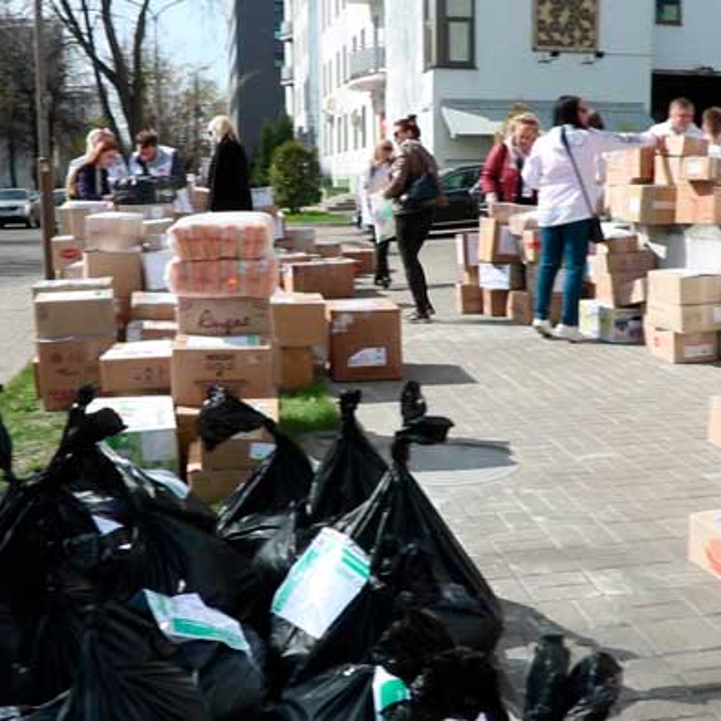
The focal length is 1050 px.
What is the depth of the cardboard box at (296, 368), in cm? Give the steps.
Opposite edges: (296, 347), (296, 390)
True size ≈ 30.2 cm
Apparent size = 390 − 347 = 43 px
Depth = focal length × true size / apparent size = 1050 × 30.2 / 43 = 737.4 cm
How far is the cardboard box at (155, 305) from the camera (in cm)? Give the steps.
Opposite edges: (129, 305), (176, 305)
True size ≈ 34.9 cm
Apparent size = 176 − 129 = 47 px
Depth = focal length × true size / apparent size = 1050 × 34.9 / 47 = 779.7 cm
